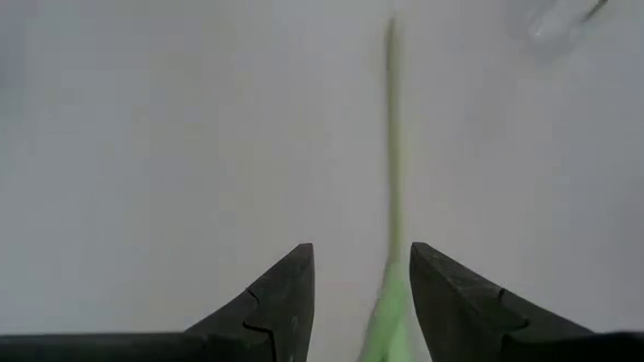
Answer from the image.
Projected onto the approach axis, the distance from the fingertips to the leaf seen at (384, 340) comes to 3.6 in.
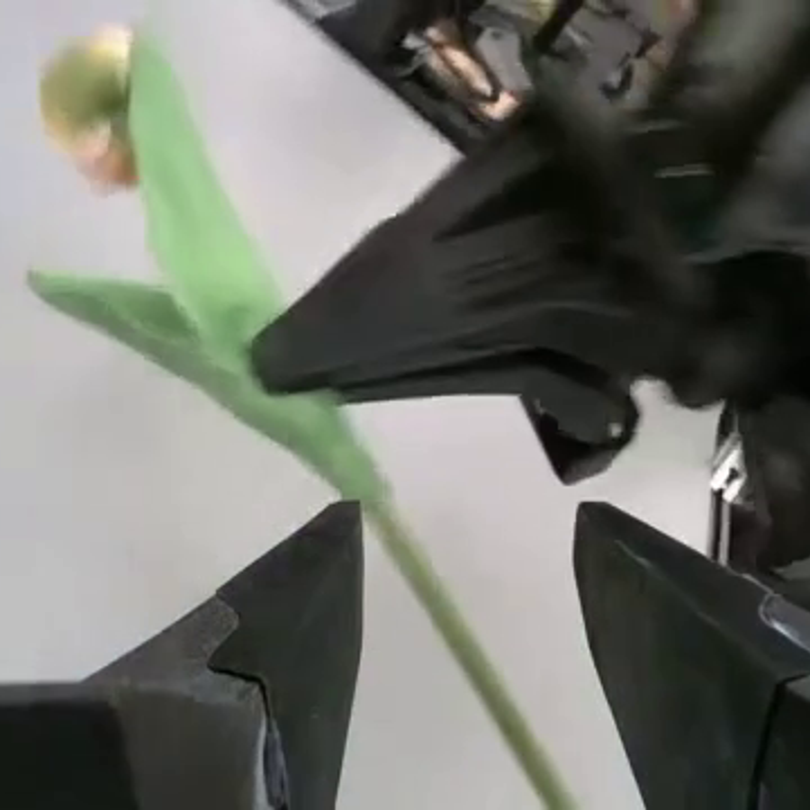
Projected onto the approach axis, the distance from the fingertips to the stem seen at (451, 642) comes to 5.7 in.
